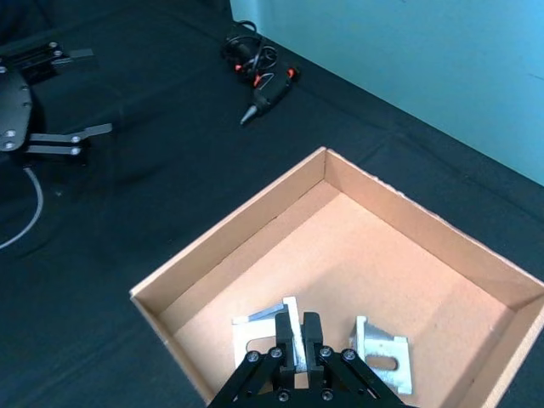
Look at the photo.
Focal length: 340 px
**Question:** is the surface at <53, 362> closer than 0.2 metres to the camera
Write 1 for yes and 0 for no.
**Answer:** 0

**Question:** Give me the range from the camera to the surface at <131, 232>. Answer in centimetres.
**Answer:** approximately 31.0 centimetres

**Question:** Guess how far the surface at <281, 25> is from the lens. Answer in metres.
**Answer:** approximately 0.922 metres

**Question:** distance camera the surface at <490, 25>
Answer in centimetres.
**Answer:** approximately 51.7 centimetres

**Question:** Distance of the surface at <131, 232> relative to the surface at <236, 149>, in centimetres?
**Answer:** approximately 14.1 centimetres

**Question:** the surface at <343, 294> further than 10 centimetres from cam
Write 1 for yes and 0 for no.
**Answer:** 1

